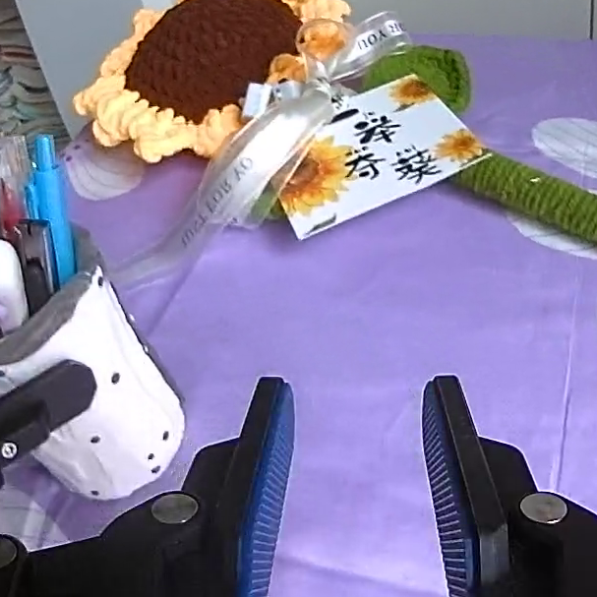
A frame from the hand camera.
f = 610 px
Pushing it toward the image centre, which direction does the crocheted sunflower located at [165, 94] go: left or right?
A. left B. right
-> B. right
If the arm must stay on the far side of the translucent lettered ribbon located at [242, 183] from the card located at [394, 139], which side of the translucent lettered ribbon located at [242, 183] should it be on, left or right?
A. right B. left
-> B. left
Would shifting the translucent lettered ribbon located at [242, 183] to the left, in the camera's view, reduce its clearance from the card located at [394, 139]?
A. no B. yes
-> A. no
